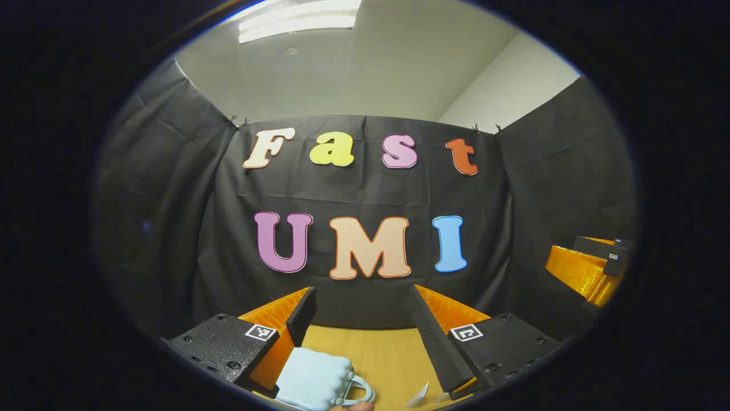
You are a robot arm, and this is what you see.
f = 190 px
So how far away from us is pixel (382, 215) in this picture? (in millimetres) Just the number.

783

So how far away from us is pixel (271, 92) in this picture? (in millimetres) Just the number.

1820

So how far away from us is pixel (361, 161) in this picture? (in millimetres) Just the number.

875

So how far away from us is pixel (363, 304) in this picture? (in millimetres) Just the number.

696

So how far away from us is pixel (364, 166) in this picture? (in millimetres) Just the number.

866

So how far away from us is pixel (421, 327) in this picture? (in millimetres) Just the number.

98

